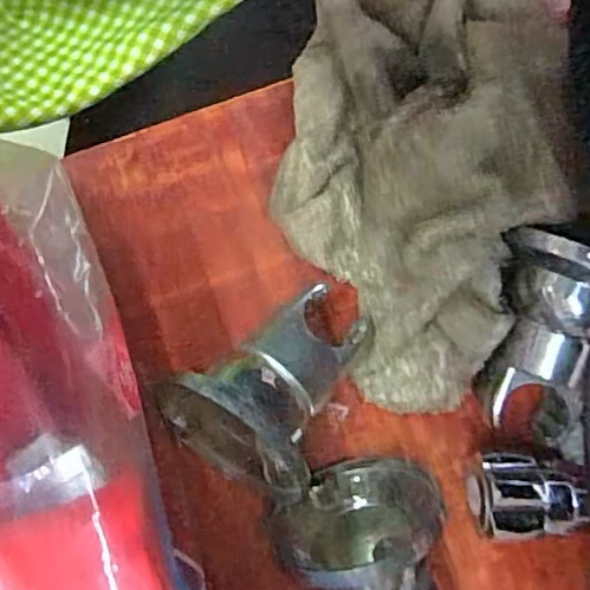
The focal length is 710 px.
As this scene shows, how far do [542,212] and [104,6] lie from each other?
0.910ft

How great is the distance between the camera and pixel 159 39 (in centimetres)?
38.4

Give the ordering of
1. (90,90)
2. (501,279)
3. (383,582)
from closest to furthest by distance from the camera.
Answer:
(383,582) → (501,279) → (90,90)

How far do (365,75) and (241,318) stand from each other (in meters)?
0.113

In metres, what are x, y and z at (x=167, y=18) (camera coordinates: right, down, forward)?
(-0.072, -0.157, 0.386)

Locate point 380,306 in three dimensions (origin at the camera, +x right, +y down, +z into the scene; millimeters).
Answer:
(32, 4, 283)

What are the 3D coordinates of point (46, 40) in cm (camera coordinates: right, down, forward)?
(-14.9, -15.4, 40.2)

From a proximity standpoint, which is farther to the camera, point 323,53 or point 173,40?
point 173,40

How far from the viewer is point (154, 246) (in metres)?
0.297

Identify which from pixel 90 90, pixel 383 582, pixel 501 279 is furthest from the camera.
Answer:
pixel 90 90

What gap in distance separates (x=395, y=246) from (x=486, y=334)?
0.046 meters

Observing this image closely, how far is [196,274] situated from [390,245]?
80 millimetres

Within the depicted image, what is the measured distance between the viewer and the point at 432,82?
291 mm

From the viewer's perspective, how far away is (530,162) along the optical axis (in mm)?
267

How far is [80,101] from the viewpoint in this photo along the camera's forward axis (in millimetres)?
382

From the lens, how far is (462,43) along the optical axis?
0.921ft

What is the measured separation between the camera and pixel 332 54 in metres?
0.305

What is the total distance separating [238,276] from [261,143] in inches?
2.34

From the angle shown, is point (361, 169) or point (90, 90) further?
point (90, 90)

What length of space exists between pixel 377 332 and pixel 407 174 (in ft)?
0.202

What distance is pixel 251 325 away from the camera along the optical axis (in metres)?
0.297

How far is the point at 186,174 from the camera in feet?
0.993

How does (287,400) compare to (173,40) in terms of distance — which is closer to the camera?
(287,400)
